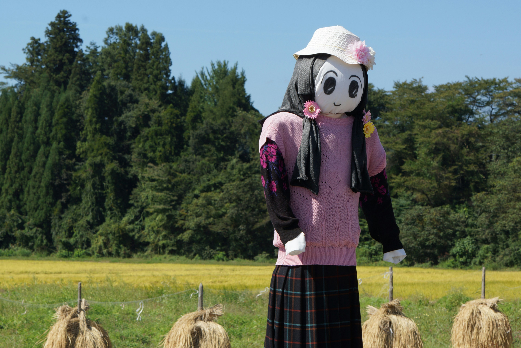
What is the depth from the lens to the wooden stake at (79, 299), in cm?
1244.1
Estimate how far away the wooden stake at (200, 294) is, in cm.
1190.6
